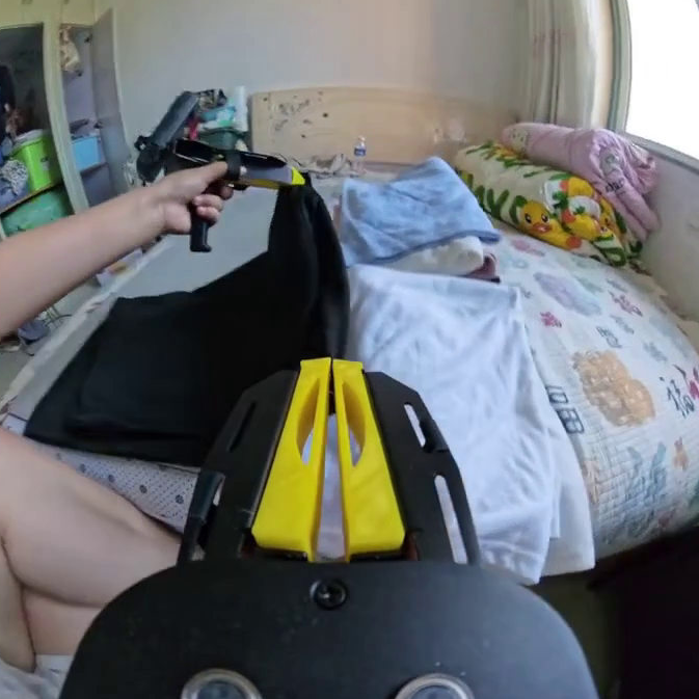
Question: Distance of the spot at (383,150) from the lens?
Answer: Roughly 328 centimeters

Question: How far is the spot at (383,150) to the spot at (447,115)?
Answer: Roughly 101 centimeters

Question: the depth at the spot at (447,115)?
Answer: Roughly 304 centimeters

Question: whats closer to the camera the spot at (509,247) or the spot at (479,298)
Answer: The spot at (479,298)

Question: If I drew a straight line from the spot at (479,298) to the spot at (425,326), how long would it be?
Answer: Roughly 18 centimeters

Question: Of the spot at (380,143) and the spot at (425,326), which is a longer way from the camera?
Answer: The spot at (380,143)

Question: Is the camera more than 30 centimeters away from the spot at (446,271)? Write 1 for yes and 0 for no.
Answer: 1

